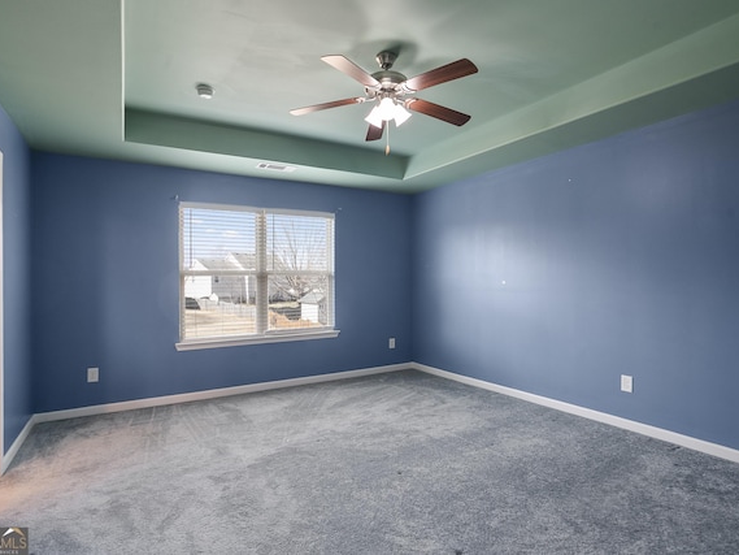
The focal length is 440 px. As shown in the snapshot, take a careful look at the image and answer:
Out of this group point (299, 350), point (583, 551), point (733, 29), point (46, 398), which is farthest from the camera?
point (299, 350)

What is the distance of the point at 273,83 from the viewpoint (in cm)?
310

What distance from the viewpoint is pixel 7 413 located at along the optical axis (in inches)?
115

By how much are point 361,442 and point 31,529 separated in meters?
1.98

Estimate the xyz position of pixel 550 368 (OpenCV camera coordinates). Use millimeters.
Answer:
(1712, 863, 4175)

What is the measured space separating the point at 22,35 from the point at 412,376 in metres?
4.67

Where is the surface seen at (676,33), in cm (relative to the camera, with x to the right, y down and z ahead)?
(176, -140, 254)

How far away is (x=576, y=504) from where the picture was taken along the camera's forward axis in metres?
2.38

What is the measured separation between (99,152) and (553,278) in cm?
429

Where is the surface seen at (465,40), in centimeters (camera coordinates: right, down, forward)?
(57, -139, 258)

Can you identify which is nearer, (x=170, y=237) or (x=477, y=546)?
(x=477, y=546)

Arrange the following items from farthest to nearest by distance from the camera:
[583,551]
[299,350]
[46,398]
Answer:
[299,350], [46,398], [583,551]

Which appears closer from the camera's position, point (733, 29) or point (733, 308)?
point (733, 29)

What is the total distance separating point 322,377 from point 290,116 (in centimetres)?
295

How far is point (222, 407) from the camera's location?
4.15 metres

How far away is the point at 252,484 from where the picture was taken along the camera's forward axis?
2.61 meters

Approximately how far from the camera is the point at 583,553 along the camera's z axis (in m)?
1.98

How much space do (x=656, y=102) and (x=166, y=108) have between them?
360cm

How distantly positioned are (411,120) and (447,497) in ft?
9.75

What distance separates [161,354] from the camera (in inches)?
168

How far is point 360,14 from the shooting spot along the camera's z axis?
7.56 feet

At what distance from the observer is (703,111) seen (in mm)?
3111

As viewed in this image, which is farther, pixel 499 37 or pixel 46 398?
pixel 46 398
